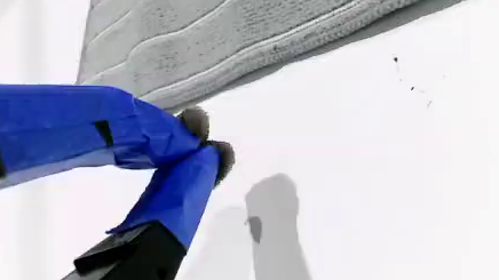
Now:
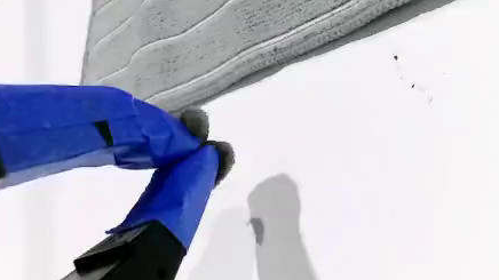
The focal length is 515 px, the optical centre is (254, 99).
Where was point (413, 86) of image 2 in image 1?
[413, 88]
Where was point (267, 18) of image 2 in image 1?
[267, 17]
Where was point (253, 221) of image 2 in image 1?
[251, 220]
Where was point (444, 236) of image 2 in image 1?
[441, 239]
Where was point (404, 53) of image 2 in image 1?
[404, 54]
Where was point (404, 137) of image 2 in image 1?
[403, 140]
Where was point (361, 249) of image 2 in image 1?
[358, 251]
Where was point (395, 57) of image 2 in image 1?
[395, 59]
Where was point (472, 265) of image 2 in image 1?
[468, 269]
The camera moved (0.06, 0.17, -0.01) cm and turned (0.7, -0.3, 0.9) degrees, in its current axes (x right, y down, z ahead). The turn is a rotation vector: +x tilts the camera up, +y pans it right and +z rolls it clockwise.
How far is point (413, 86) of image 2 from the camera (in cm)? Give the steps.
Same point in image 1: (413, 88)
Lens distortion: small
Corrected for the turn = (413, 88) rotated by (-0.7, 0.3, -0.9) degrees = (416, 92)
Parallax in y = 92 - 86 = 6 px, too small to triangulate
Depth: about 12.4 cm
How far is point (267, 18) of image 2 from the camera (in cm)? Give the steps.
Same point in image 1: (267, 17)
Lens distortion: small
Corrected for the turn = (267, 17) rotated by (-0.7, 0.3, -0.9) degrees = (268, 23)
Parallax in y = 23 - 18 = 5 px, too small to triangulate
Depth: about 16.9 cm
